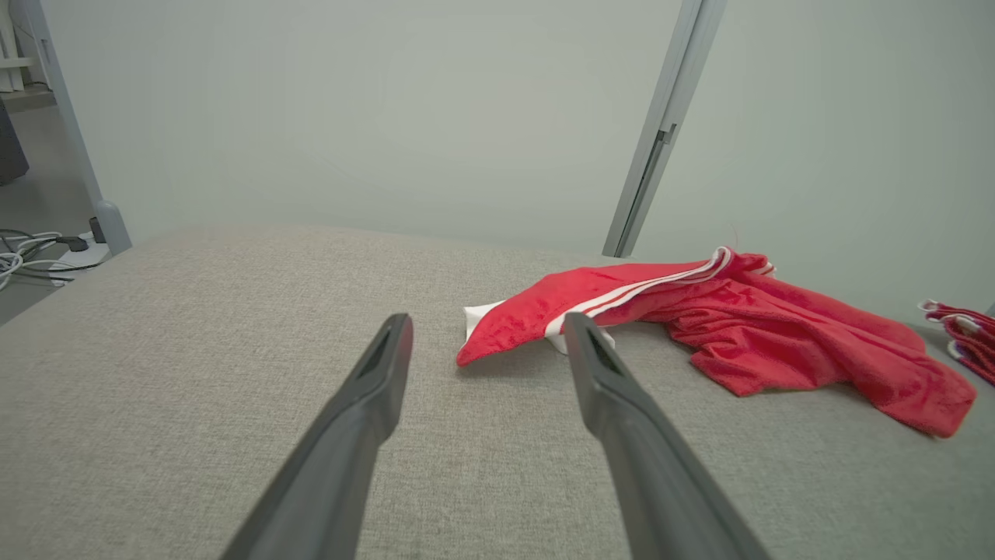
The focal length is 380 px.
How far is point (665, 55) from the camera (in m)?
0.598
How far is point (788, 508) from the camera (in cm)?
20.3
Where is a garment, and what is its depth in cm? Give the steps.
Location: (779, 337)
Endpoints: (716, 380), (734, 252)
Size in pixels = √((734 − 716)² + (380 − 252)²) = 129 px
Physical size ≈ 9.9 cm
Depth = focal length × physical size / size in pixels = 380 × 9.9 / 129 = 29.2 cm
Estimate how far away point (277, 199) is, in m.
0.692
